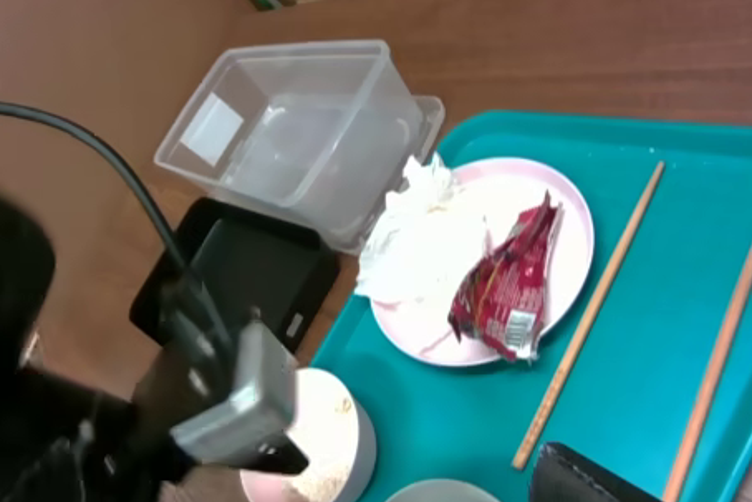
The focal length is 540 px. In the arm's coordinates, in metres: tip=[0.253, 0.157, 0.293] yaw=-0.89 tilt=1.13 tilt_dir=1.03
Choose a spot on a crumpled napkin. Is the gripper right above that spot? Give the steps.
Crumpled napkin: at (404, 234)
Spot straight below the gripper: below the picture
Offset right in the picture ~ -0.088 m
Offset up in the picture ~ 0.262 m
Picture right, in the arm's axes = (cos(yaw), sin(yaw)) = (cos(-0.89), sin(-0.89)) = (0.629, -0.777)
Picture up, in the arm's axes = (-sin(yaw), cos(yaw)) = (0.777, 0.629)
Move = offset right * picture right + offset up * picture up = -0.088 * (0.629, -0.777) + 0.262 * (0.777, 0.629) = (0.148, 0.233) m
Target = tip + move = (0.253, 0.157) + (0.148, 0.233) = (0.401, 0.390) m
Length of the move = sqrt(0.148**2 + 0.233**2) = 0.276 m
Lined up (within 0.02 m)? 0.276 >= 0.02, so no
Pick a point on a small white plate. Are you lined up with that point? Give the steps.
Small white plate: at (565, 207)
Spot straight below the gripper: below the picture
Offset right in the picture ~ 0.036 m
Offset up in the picture ~ 0.243 m
Picture right, in the arm's axes = (cos(yaw), sin(yaw)) = (cos(-0.89), sin(-0.89)) = (0.629, -0.777)
Picture up, in the arm's axes = (-sin(yaw), cos(yaw)) = (0.777, 0.629)
Move = offset right * picture right + offset up * picture up = 0.036 * (0.629, -0.777) + 0.243 * (0.777, 0.629) = (0.211, 0.125) m
Target = tip + move = (0.253, 0.157) + (0.211, 0.125) = (0.464, 0.282) m
Length of the move = sqrt(0.211**2 + 0.125**2) = 0.245 m
Lined up (within 0.02 m)? 0.245 >= 0.02, so no
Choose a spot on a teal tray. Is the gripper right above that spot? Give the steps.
Teal tray: at (706, 174)
Spot straight below the gripper: below the picture
Offset right in the picture ~ 0.125 m
Offset up in the picture ~ 0.235 m
Picture right, in the arm's axes = (cos(yaw), sin(yaw)) = (cos(-0.89), sin(-0.89)) = (0.629, -0.777)
Picture up, in the arm's axes = (-sin(yaw), cos(yaw)) = (0.777, 0.629)
Move = offset right * picture right + offset up * picture up = 0.125 * (0.629, -0.777) + 0.235 * (0.777, 0.629) = (0.261, 0.051) m
Target = tip + move = (0.253, 0.157) + (0.261, 0.051) = (0.514, 0.208) m
Length of the move = sqrt(0.261**2 + 0.051**2) = 0.266 m
Lined up (within 0.02 m)? 0.266 >= 0.02, so no
